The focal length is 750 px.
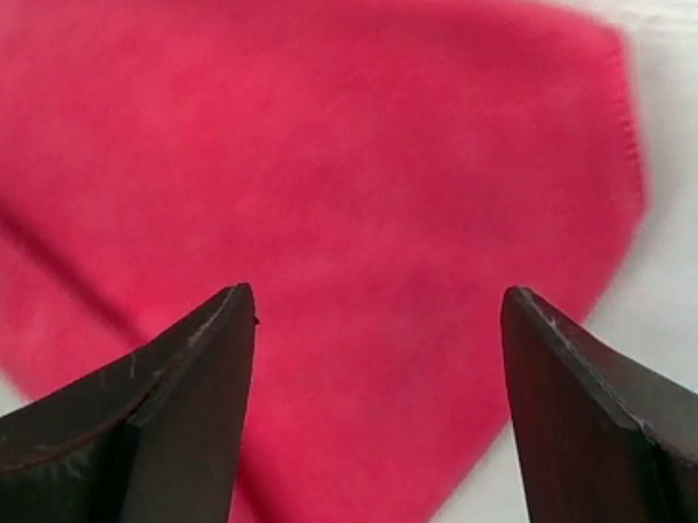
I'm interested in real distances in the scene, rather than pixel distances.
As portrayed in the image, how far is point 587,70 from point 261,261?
0.133 m

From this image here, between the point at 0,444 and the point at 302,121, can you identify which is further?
the point at 302,121

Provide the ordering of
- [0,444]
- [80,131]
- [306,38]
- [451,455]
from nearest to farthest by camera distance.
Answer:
[0,444] → [306,38] → [451,455] → [80,131]

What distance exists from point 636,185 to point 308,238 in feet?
0.370

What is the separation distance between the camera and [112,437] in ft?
0.255

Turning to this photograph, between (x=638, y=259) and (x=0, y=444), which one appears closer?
(x=0, y=444)

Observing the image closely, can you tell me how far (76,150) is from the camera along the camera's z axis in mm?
294

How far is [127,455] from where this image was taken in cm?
7.8

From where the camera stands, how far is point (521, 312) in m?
0.129

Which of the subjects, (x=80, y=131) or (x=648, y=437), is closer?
(x=648, y=437)

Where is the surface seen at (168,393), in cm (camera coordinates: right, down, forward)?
(-2.2, 1.6, 9.3)

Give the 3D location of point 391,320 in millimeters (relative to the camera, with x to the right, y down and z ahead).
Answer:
(15, 20, 264)

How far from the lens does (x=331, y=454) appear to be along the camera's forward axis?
283 millimetres

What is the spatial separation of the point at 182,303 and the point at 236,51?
0.328ft

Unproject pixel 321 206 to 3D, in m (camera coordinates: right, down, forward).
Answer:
(-0.009, -0.019, 0.260)

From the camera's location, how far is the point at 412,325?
0.262 meters

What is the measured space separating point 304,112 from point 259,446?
0.131 m

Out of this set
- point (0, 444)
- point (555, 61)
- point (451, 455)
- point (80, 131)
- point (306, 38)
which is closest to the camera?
point (0, 444)

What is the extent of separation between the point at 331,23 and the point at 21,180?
0.150 metres

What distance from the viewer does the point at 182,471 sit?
9.9 cm

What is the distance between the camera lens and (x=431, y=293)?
10.12 inches

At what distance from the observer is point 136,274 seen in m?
0.299

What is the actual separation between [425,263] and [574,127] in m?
0.068
